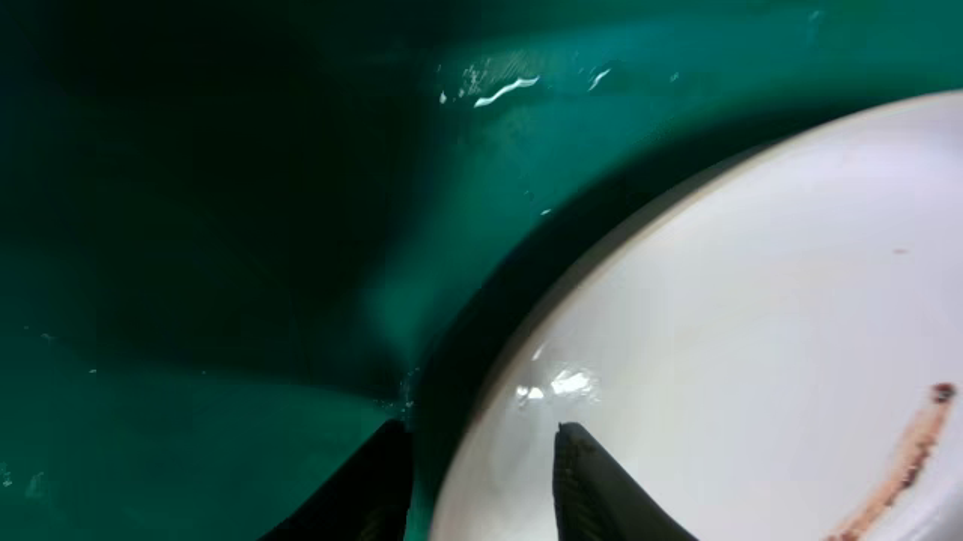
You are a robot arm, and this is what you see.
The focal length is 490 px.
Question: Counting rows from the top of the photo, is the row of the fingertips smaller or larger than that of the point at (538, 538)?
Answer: Smaller

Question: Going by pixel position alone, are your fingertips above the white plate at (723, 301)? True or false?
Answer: False

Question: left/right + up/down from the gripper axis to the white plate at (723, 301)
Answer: Right by 5.2 cm, up by 2.0 cm

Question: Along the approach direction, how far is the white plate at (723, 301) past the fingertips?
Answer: Approximately 2.1 cm

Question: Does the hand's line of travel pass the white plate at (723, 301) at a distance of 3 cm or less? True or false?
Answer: False

